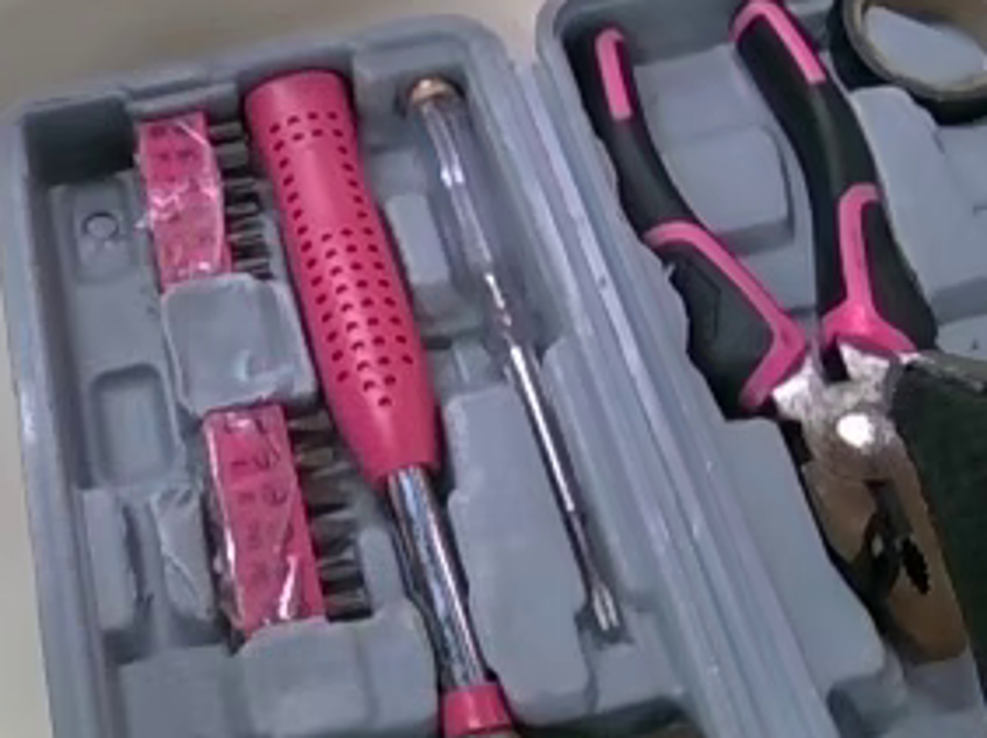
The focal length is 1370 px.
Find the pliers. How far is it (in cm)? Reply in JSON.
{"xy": [757, 355], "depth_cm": 27.3}
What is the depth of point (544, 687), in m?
0.245
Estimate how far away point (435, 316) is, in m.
0.290
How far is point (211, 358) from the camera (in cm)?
28.3
